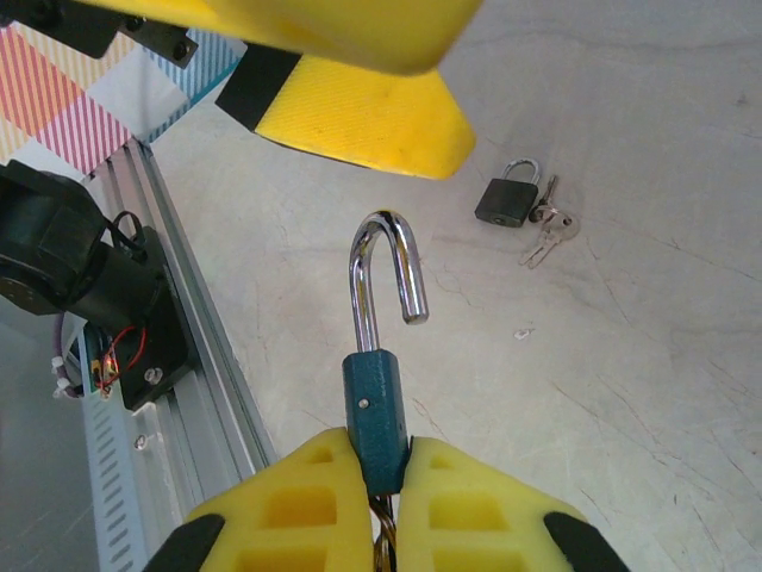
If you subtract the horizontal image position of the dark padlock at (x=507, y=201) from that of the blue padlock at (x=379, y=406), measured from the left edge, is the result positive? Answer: No.
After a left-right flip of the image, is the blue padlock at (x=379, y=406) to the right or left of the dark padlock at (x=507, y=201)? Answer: Right.
